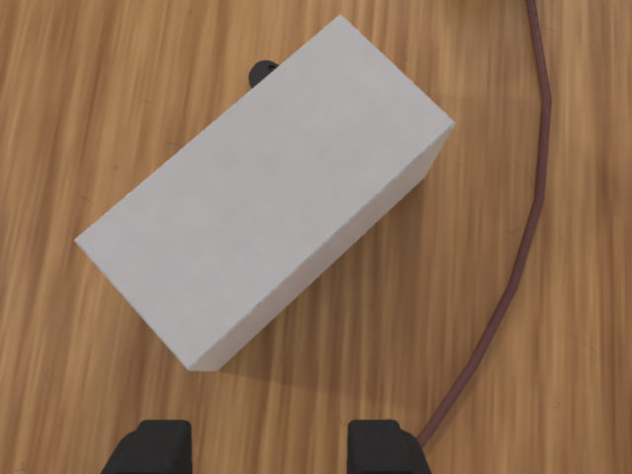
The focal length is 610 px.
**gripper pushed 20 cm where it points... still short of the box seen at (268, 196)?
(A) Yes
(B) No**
(B)

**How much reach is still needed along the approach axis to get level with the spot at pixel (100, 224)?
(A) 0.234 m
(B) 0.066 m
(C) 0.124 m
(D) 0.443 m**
(C)

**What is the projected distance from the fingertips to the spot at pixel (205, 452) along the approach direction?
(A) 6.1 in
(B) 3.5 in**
(A)

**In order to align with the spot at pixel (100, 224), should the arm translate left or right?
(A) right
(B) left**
(B)

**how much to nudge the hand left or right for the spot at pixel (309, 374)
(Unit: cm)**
1.0 cm right

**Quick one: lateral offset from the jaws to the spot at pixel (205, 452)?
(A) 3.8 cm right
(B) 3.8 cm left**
(B)

